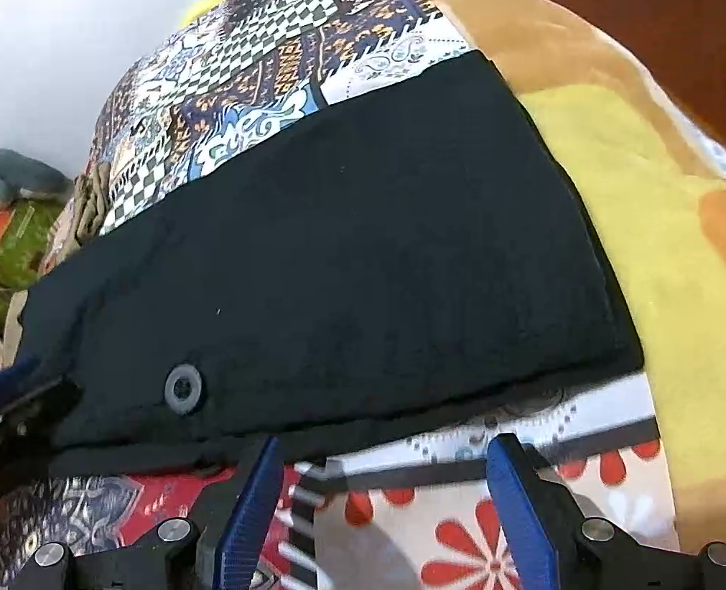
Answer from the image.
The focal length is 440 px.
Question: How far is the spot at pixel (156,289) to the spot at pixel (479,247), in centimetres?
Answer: approximately 15.3 centimetres

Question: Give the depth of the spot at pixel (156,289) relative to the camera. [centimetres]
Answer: approximately 20.2 centimetres

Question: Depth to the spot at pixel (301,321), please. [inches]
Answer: approximately 5.9 inches

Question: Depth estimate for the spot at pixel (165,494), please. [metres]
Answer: approximately 0.134 metres

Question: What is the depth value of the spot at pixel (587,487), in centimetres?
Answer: approximately 9.8 centimetres

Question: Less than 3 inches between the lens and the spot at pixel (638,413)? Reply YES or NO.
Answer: NO

